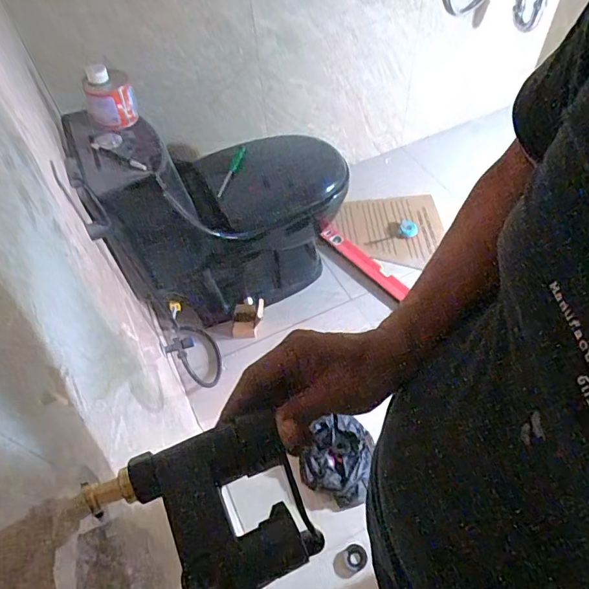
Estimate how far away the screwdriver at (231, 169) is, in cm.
125.4
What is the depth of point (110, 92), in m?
0.982
